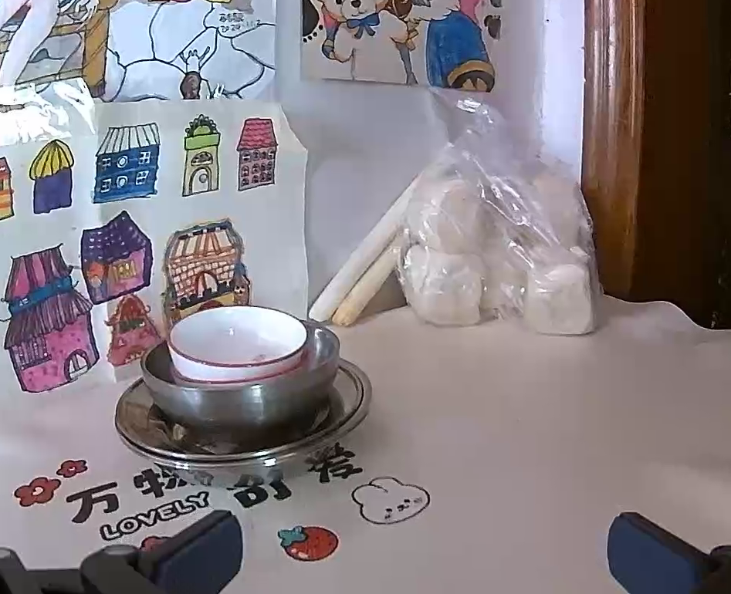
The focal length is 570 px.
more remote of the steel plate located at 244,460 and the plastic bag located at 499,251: The plastic bag.
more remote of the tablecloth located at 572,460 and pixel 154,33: Pixel 154,33.
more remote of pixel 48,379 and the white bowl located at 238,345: Pixel 48,379.
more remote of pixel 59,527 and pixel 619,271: Pixel 619,271.
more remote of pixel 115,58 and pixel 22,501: Pixel 115,58.
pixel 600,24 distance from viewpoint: 59 centimeters.
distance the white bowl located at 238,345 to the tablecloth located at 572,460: 22 centimeters.
